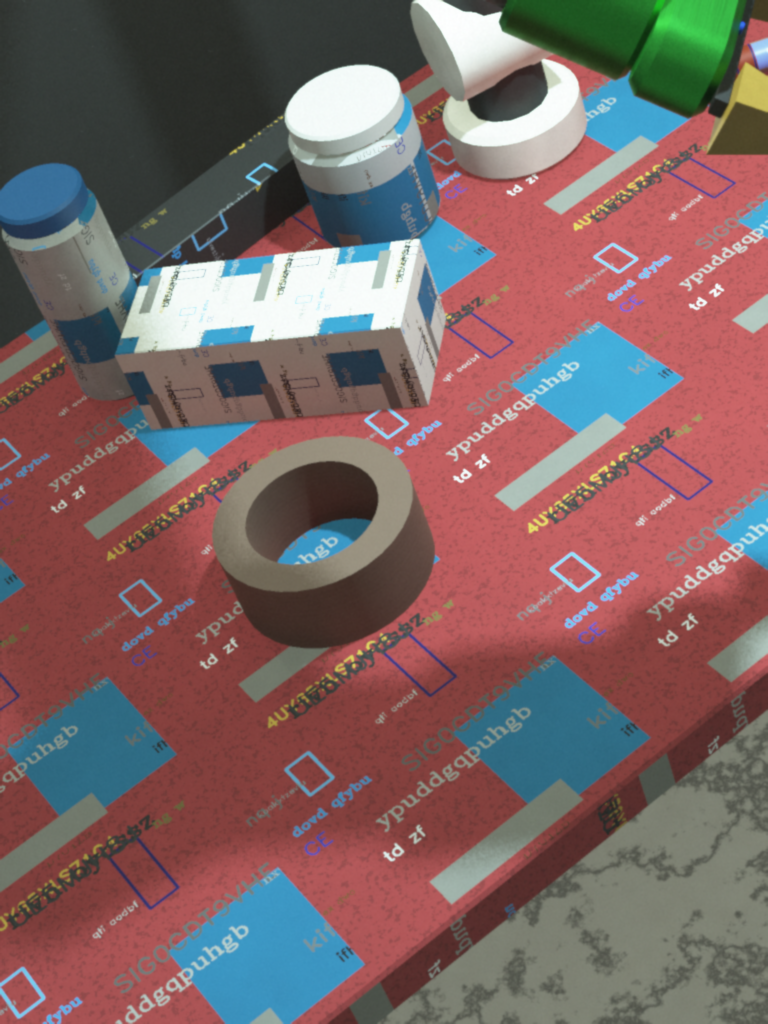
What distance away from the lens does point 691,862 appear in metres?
1.97

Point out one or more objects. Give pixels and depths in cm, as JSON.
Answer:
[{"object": "box", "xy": [284, 336], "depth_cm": 124.2}]

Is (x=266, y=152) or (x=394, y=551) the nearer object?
(x=394, y=551)

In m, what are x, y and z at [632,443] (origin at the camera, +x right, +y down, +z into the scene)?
(0.140, -0.039, 1.199)

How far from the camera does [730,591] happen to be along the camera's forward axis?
1.11m

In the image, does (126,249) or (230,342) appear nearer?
(230,342)

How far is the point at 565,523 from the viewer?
46.09 inches

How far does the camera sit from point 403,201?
1350 millimetres

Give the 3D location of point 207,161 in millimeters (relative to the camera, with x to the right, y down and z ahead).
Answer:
(-149, -296, 1801)

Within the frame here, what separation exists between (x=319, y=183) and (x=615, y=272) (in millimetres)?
196

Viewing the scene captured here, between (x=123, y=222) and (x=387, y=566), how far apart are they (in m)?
0.74

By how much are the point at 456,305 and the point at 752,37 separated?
0.30m

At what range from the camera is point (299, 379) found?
1.27 m

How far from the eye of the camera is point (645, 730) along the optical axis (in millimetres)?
1060

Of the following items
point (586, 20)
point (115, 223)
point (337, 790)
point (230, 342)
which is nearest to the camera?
point (586, 20)

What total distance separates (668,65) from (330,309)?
17.35 inches

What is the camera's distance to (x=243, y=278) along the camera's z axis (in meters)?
1.29

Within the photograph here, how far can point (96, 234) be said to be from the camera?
4.160ft
